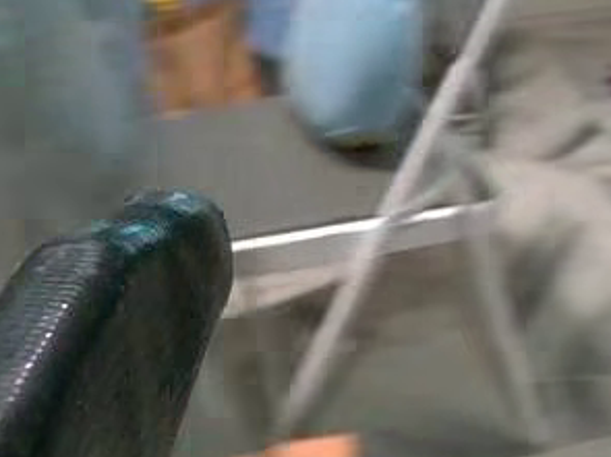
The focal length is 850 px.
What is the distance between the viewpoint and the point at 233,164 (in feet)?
3.310

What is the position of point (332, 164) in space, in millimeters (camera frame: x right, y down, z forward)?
(33, -75, 988)

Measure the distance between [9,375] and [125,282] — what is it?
0.014 metres

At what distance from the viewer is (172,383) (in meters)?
0.089

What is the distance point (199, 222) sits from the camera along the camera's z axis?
9.8cm

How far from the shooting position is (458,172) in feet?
2.818

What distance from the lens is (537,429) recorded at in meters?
1.089

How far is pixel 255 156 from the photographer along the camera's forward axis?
1018mm

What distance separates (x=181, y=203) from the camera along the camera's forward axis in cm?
9.8

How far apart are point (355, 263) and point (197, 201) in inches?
31.68

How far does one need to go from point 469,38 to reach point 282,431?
49.2 cm

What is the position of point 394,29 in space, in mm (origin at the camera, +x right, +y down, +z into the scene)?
(97, -217, 907)

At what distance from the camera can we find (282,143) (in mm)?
1037

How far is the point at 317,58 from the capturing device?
39.57 inches

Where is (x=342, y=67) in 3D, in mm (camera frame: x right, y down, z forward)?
(43, -184, 958)
